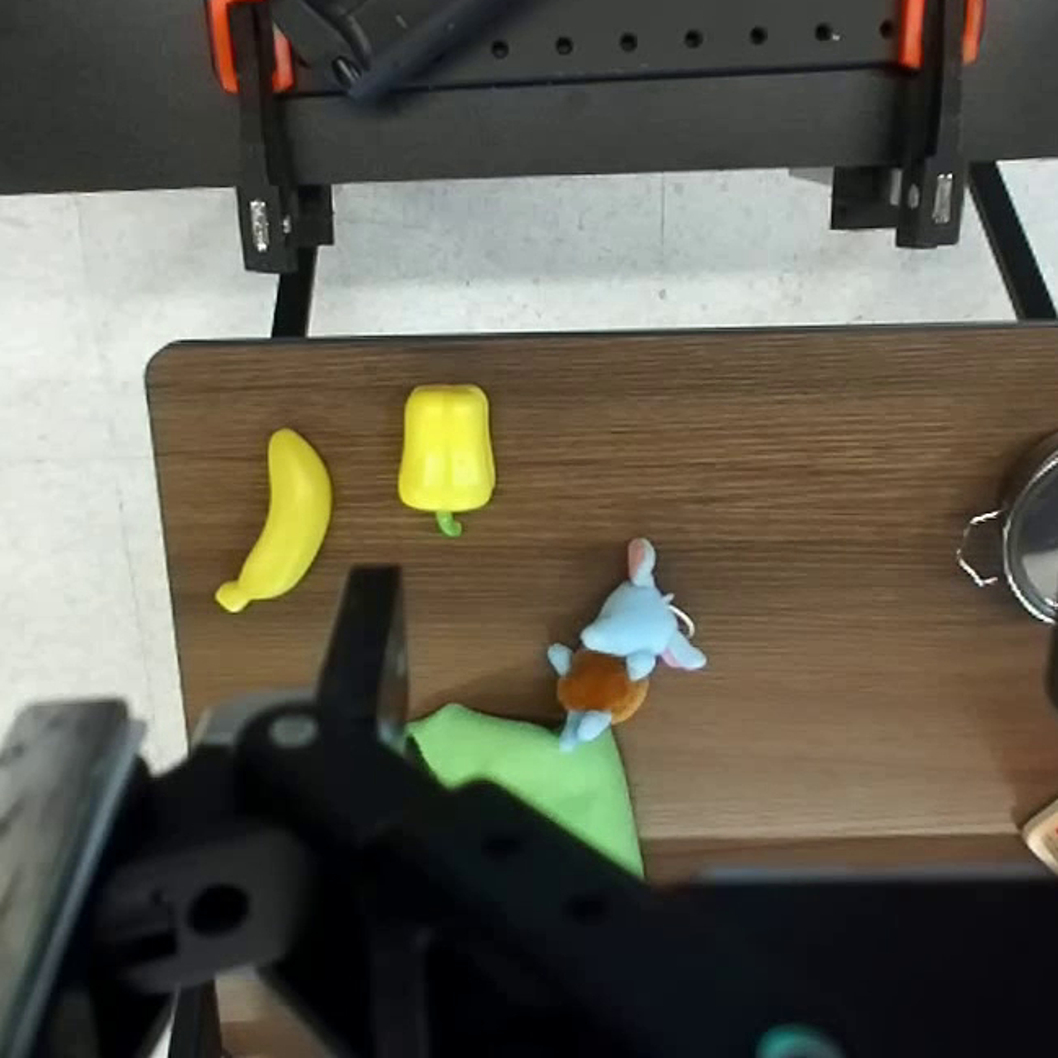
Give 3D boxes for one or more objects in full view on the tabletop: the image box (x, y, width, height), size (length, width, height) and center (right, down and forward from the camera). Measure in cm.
1. yellow bell pepper: [398, 385, 98, 151]; [6.3, 4.0, 4.5]; [-3.8, -3.9, 55.9] cm

